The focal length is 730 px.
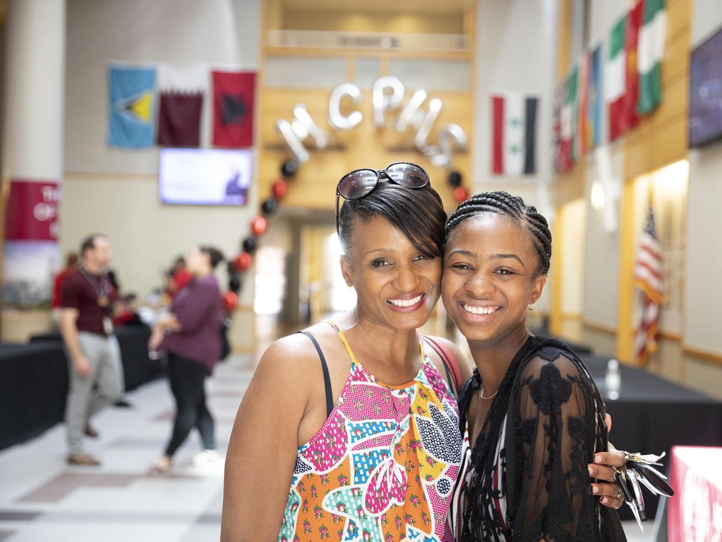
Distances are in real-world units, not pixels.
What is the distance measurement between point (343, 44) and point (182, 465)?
38.1ft

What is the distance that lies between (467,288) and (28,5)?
422 inches

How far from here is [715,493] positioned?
223 centimetres

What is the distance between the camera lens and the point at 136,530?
15.3 feet

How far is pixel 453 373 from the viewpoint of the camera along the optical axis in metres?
1.94

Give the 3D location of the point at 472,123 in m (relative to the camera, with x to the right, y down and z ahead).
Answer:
(2.43, -3.21, 15.89)

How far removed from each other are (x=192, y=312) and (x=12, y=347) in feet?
8.05

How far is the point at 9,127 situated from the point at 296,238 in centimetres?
1348

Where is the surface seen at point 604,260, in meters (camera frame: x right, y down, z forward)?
(4.04, -0.17, 12.09)

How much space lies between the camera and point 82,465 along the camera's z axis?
622cm

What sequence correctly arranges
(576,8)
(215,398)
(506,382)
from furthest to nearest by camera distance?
(576,8) → (215,398) → (506,382)

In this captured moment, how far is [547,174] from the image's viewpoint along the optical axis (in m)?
16.0

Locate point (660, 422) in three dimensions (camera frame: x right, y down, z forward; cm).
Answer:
(195, 99, 475)

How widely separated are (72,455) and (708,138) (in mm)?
6710

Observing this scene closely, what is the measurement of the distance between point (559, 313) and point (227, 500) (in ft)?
49.7

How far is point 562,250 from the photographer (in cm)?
1585

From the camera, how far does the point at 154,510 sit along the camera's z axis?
5070 mm

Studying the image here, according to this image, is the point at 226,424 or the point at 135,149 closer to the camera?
the point at 226,424

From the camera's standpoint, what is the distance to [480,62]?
16.0 meters

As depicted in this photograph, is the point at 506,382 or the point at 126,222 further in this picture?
the point at 126,222

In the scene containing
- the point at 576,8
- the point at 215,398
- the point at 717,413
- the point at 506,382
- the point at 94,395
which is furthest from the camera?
the point at 576,8

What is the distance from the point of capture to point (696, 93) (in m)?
7.50

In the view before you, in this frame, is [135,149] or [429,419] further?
[135,149]
